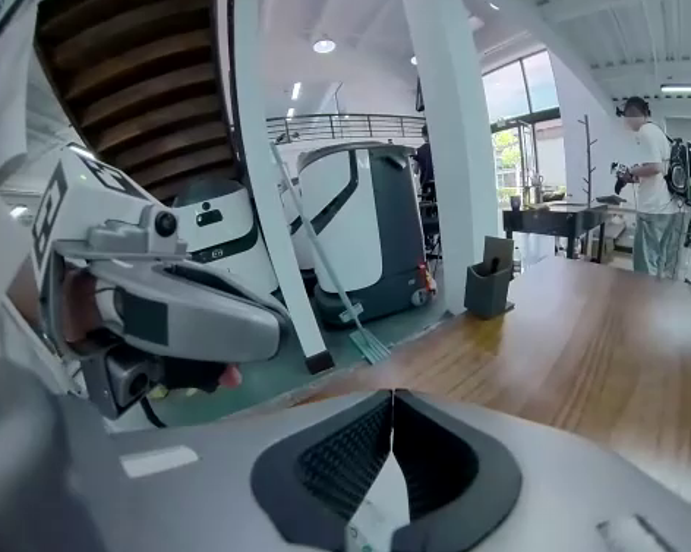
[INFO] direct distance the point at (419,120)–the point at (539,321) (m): 7.73
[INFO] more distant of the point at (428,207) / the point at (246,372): point at (428,207)
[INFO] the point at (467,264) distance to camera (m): 0.96
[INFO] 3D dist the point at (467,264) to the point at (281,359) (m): 1.12
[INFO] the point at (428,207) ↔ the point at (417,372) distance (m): 1.61
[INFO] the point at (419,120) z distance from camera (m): 5.91
